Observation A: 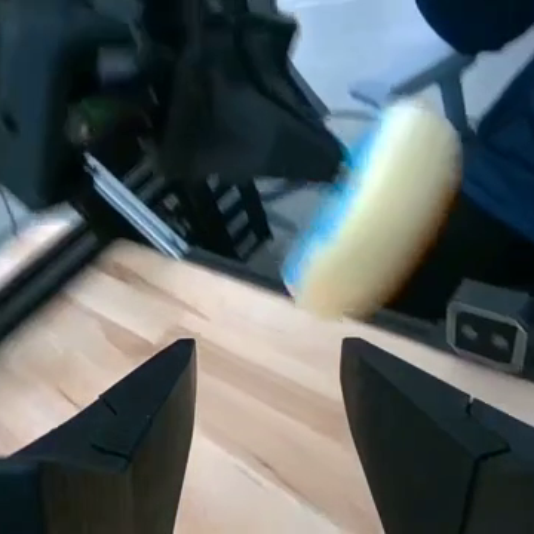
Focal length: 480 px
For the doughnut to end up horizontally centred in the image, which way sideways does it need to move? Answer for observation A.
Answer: Left.
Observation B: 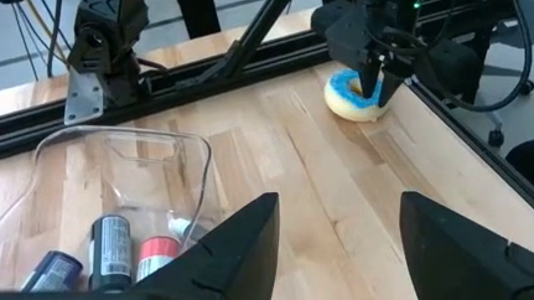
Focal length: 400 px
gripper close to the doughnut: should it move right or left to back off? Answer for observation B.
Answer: Left.
